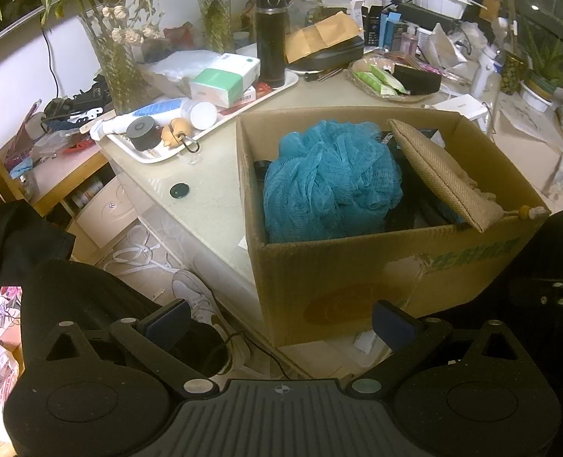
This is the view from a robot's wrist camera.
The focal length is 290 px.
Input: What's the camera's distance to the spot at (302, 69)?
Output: Looks like 61 cm.
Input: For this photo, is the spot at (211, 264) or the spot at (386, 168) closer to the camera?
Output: It looks like the spot at (386, 168) is nearer.
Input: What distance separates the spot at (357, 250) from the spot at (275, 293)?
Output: Looks like 6 cm.
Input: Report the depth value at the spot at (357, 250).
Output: Close to 15 cm.
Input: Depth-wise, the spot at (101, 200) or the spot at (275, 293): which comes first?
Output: The nearer one is the spot at (275, 293).
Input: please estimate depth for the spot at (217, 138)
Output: The camera is 47 cm from the spot at (217, 138).
